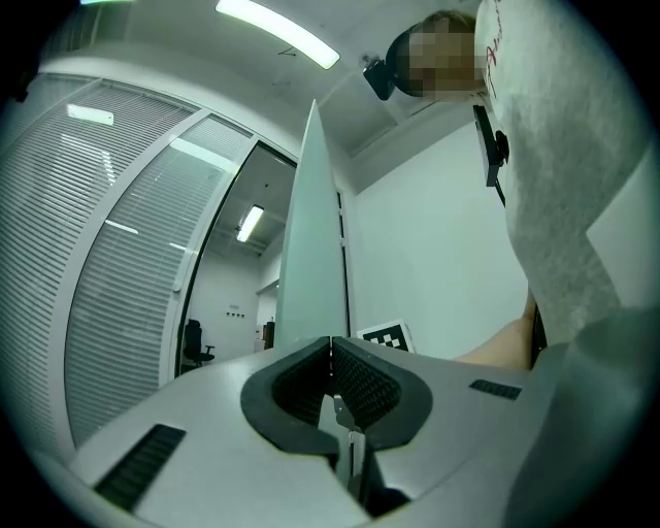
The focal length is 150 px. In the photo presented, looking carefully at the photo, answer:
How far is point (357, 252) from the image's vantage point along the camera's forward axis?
4.109 feet

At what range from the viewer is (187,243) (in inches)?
18.63

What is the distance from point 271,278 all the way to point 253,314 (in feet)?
4.26

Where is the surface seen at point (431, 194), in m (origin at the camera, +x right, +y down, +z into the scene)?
(0.757, -0.522, 0.986)

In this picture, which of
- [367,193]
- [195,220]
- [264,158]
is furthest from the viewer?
[264,158]

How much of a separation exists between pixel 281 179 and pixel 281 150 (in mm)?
1878

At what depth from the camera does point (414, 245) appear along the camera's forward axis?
1.01m

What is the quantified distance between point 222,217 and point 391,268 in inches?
157.08

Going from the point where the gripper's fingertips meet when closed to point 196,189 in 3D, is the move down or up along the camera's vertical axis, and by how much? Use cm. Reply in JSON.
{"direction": "up", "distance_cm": 39.9}

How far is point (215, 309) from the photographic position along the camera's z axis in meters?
3.15

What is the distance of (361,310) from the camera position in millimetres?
1028

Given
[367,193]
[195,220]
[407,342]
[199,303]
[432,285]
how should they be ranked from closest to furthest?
[407,342], [195,220], [432,285], [367,193], [199,303]

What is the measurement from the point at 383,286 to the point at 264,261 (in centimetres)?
378.3

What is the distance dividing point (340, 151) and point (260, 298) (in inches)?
155.21

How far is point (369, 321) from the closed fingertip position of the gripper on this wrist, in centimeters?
103.9

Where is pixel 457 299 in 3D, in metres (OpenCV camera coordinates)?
(0.709, 0.198, 0.716)

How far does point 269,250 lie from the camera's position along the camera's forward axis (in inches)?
160.04

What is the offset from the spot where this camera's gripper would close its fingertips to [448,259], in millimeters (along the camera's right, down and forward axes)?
(707, -82, 702)

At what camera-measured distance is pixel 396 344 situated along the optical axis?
0.18 m

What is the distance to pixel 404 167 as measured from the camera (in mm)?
1232

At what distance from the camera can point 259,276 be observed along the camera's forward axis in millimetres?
4145

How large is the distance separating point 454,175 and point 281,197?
3.01 metres

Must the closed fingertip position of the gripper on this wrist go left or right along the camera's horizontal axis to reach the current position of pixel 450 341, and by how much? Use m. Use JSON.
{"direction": "right", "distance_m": 0.647}

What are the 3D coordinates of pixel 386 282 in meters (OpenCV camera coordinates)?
(0.410, 0.131, 1.095)

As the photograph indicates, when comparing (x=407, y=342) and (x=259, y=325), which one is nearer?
(x=407, y=342)

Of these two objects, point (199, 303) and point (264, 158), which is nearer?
point (264, 158)

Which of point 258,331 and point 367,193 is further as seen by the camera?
point 258,331
